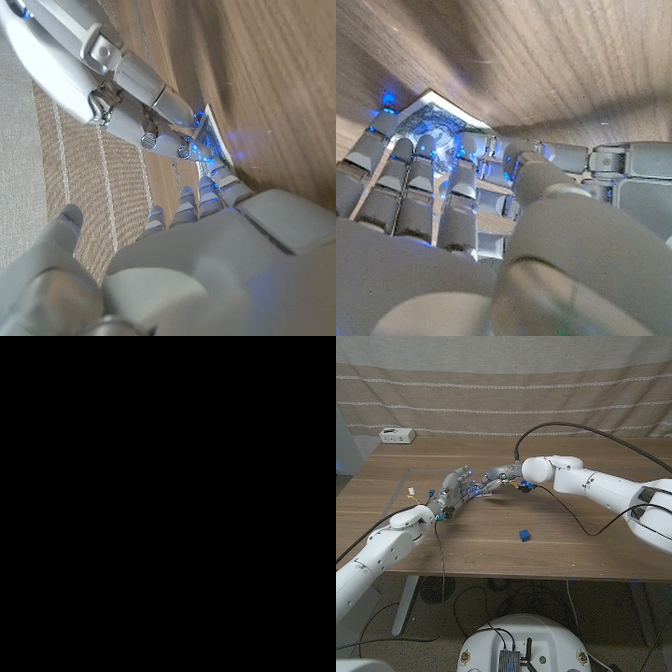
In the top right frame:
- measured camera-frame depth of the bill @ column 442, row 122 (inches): 7
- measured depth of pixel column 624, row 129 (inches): 10
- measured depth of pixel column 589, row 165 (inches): 8
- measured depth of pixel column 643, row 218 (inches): 8
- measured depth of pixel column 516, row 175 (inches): 5
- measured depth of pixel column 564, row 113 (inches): 9
